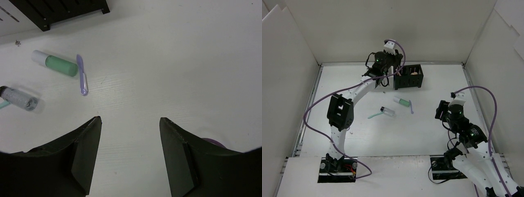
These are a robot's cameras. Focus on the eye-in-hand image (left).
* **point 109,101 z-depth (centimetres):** 36
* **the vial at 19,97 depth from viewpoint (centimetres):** 36
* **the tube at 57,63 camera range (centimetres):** 37
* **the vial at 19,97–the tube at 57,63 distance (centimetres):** 11
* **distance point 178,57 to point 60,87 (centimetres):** 28
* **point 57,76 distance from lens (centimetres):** 39
